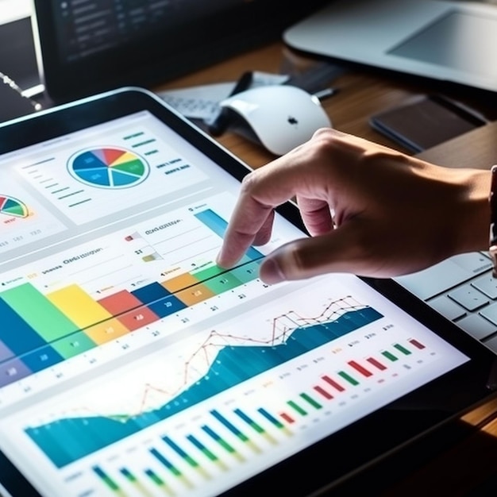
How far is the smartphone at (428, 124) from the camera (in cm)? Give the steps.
Opposite edges: (370, 120), (486, 122)
Real size across the line of sight ≈ 8.0 cm
Size in pixels = √((486 - 370)² + (122 - 120)²) = 116 px
Focal length ≈ 1460 px
Distance from the camera = focal length · real size / size in pixels = 1460 · 8.0 / 116 = 100.7 cm
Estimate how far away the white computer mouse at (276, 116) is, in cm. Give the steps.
Opposite edges: (220, 104), (331, 127)
Real size across the line of sight ≈ 7.5 cm
Size in pixels = √((331 - 220)² + (127 - 104)²) = 113 px
Distance from the camera = focal length · real size / size in pixels = 1460 · 7.5 / 113 = 96.9 cm
